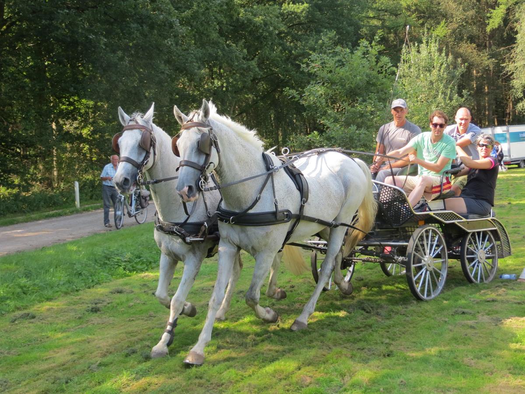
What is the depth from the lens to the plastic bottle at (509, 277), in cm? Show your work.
Edge pixels: (499, 277), (517, 277)
True span parallel to the image plane: about 23.0 cm
Apparent span = 517 - 499 = 18 px
Focal length: about 520 px
Depth = focal length * true span / apparent span = 520 * 23.0 / 18 = 664.4 cm
